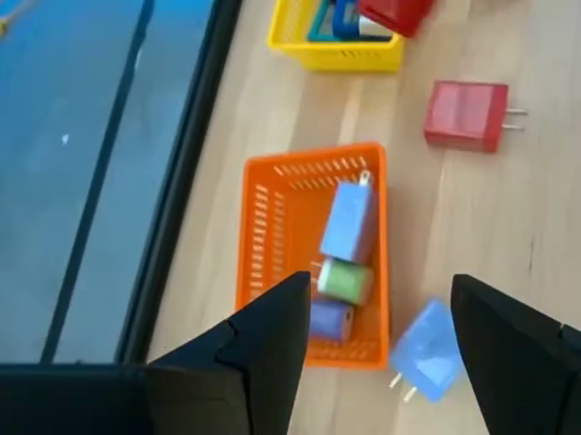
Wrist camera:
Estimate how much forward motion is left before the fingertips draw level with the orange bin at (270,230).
8.2 inches
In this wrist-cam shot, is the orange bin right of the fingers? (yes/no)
no
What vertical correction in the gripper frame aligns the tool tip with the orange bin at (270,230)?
down 2.5 inches
